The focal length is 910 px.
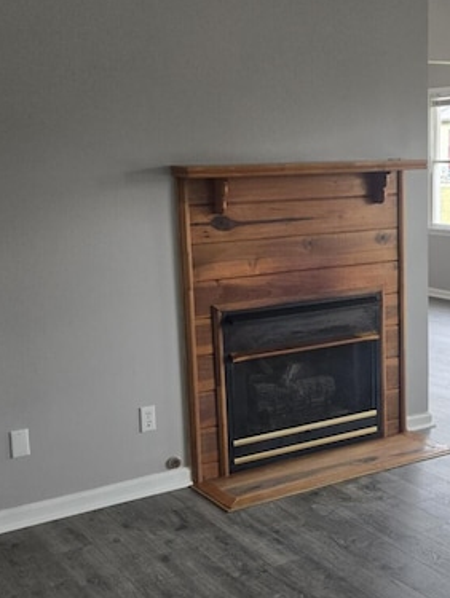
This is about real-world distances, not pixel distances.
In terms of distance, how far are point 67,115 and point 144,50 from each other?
440mm

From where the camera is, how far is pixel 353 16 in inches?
172

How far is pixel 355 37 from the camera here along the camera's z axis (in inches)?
173

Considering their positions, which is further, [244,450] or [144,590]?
[244,450]

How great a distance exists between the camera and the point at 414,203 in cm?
465

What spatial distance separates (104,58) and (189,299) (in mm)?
1073

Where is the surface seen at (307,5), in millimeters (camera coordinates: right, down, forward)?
(386, -1363, 4249)

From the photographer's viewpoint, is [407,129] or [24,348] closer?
[24,348]

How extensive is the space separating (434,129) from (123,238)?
575 centimetres

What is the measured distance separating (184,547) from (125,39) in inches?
81.8

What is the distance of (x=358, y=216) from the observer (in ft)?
14.7

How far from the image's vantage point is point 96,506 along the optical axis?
159 inches

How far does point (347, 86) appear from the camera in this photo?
4411mm

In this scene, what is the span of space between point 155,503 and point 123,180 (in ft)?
4.62

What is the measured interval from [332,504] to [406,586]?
820 mm

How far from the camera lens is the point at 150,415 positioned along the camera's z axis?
414cm

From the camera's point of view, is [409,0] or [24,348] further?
[409,0]

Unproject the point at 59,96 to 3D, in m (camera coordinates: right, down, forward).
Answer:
(-0.65, -0.81, 3.76)

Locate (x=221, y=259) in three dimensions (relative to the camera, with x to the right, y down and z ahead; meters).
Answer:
(-0.01, -0.18, 4.17)

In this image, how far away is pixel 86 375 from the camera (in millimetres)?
3969

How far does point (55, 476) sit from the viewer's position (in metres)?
3.95
